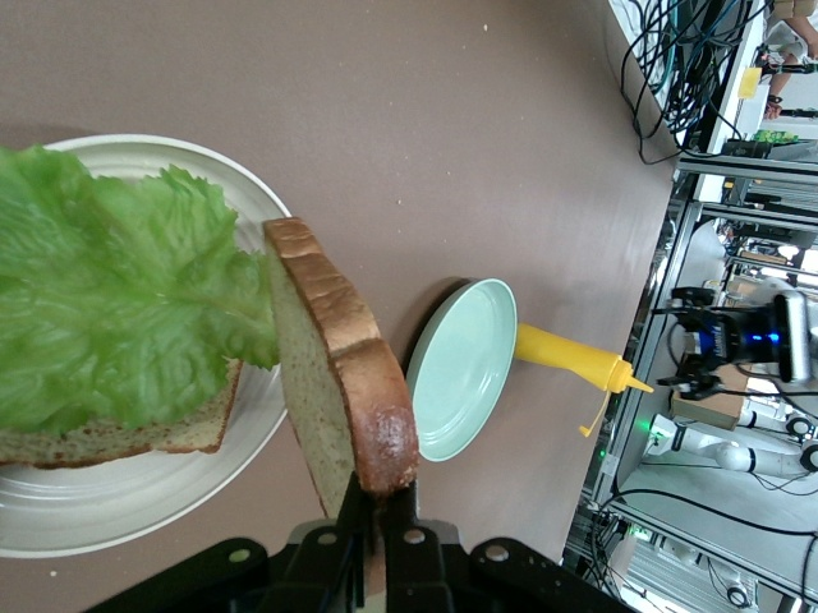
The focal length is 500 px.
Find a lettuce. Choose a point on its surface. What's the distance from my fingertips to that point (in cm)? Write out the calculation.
Where the fingertips would meet: at (382, 498), depth ~ 16.4 cm
Lettuce: at (115, 307), depth ~ 20.1 cm
Ahead = object depth - fingertip depth = 20.1 - 16.4 = 3.7 cm
Right of the fingertips ~ -11.1 cm
Down from the fingertips ~ -6.4 cm
Straight-line distance = sqrt(ahead**2 + right**2 + down**2) = sqrt(3.7**2 + (-11.1)**2 + (-6.4)**2) = 13.3 cm
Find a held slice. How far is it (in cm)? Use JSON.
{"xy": [335, 370], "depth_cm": 13.3}
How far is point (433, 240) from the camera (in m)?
0.450
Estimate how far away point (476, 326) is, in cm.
55.0
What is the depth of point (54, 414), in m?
0.197
